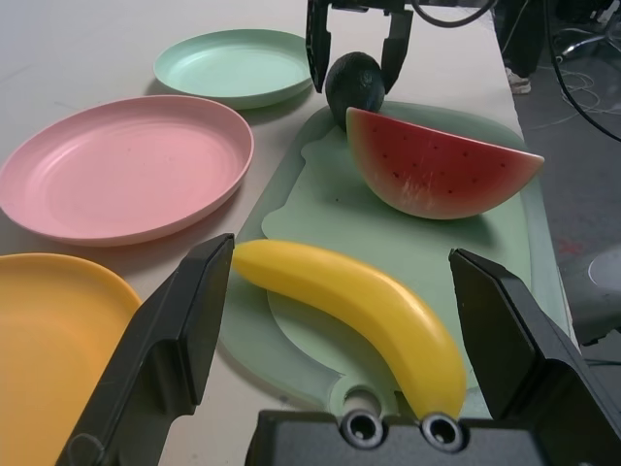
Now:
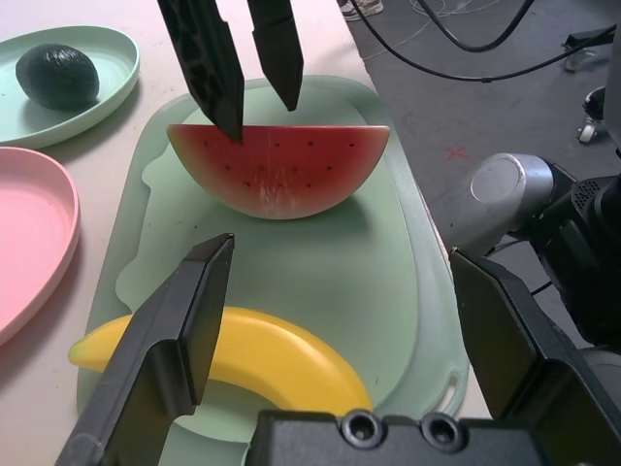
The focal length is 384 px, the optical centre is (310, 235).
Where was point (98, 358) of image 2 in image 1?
[251, 262]
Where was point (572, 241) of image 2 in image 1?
out of view
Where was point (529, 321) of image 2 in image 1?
on the gripper
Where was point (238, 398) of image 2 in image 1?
[342, 338]
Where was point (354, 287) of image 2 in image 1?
hidden
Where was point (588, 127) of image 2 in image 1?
out of view
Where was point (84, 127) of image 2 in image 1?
[266, 103]
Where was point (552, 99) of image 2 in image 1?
out of view
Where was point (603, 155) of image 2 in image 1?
out of view
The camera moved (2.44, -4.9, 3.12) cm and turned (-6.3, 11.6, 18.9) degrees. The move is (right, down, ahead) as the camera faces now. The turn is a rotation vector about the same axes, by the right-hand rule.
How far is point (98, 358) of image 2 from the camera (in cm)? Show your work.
Match in image 1: (251, 262)
Lens distortion: small
Corrected for the turn = (251, 262) rotated by (6.3, -11.6, -18.9) degrees = (175, 252)
Shift in y = 252 - 358 = -106 px
Pixels from centre = 252 - 235 = 17 px
Depth = (focal length * move down - pixels from centre * move ahead) / shift = (384 * (-4.9) - 17 * 3.12) / (-106) = (-1881.6 - 53.04) / (-106) = -1934.64 / (-106) = 18.3 cm
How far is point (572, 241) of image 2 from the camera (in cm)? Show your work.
Match in image 1: out of view, so can't triangulate
Estimated depth ~ 41.3 cm
